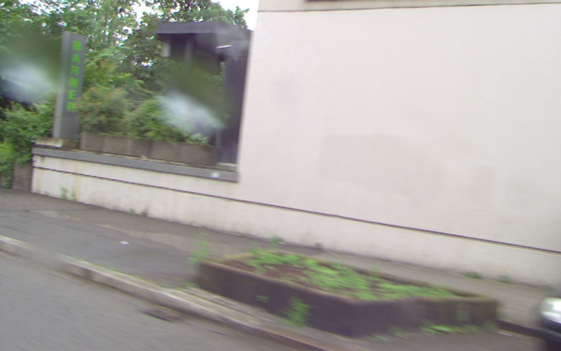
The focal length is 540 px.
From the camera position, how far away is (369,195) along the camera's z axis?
9.06 metres

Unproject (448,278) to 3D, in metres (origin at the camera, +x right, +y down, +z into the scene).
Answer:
(2.54, 1.49, 7.97)

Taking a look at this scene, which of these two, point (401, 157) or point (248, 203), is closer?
point (401, 157)

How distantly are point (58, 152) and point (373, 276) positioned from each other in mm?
9070

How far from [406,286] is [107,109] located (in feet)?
28.2

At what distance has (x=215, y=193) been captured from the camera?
1067 cm

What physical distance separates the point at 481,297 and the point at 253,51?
6010 mm

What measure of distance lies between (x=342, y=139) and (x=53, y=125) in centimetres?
846

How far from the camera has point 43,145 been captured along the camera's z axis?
1336 cm

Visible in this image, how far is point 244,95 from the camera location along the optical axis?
437 inches

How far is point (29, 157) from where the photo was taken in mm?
13710

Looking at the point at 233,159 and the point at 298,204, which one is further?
the point at 233,159

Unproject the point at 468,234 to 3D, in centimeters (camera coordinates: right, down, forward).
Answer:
(292, 87, 817)

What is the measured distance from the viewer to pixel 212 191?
10.7m

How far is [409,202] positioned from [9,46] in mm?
14968

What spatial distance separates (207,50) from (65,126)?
3.87 meters

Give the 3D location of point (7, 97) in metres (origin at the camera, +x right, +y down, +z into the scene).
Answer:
(-9.22, -2.54, 19.00)

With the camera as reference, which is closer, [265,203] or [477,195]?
[477,195]

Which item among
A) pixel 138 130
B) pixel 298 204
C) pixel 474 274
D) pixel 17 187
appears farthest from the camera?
pixel 17 187

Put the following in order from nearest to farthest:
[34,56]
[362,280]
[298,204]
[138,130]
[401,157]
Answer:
[362,280] → [401,157] → [298,204] → [138,130] → [34,56]

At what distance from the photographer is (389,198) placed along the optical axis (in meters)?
8.87

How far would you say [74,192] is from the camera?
41.8ft

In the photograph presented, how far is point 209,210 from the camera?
10.7 metres
